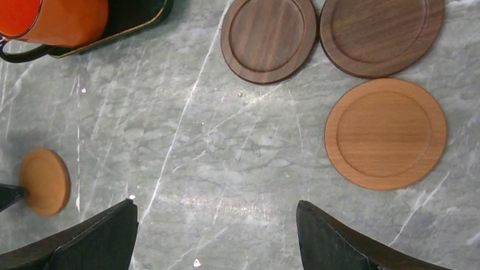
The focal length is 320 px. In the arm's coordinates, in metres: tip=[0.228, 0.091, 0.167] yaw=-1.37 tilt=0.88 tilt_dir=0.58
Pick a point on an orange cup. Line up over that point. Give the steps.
Orange cup: at (52, 10)
Spot straight below the gripper: (293, 175)
Gap right in the image ≈ -0.199 m
Gap up in the image ≈ 0.149 m
Image right, in the arm's axes = (cos(yaw), sin(yaw)) = (cos(-1.37), sin(-1.37)) = (0.199, -0.980)
Image up, in the arm's axes = (-sin(yaw), cos(yaw)) = (0.980, 0.199)
Move = gap right × image right + gap up × image up = -0.199 × (0.199, -0.980) + 0.149 × (0.980, 0.199) = (0.106, 0.225) m
New position = tip + move = (0.228, 0.091) + (0.106, 0.225) = (0.334, 0.316) m
Length of the move = √(0.106² + 0.225²) = 0.249 m
Already lined up (within 0.02 m)? 0.249 ≥ 0.02, so no
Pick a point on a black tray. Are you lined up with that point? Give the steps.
Black tray: at (139, 7)
Spot straight below the gripper: (293, 175)
Gap right in the image ≈ -0.165 m
Gap up in the image ≈ 0.173 m
Image right, in the arm's axes = (cos(yaw), sin(yaw)) = (cos(-1.37), sin(-1.37)) = (0.199, -0.980)
Image up, in the arm's axes = (-sin(yaw), cos(yaw)) = (0.980, 0.199)
Move = gap right × image right + gap up × image up = -0.165 × (0.199, -0.980) + 0.173 × (0.980, 0.199) = (0.137, 0.196) m
New position = tip + move = (0.228, 0.091) + (0.137, 0.196) = (0.365, 0.287) m
Length of the move = √(0.137² + 0.196²) = 0.239 m
Lined up (within 0.02 m)? 0.239 ≥ 0.02, so no
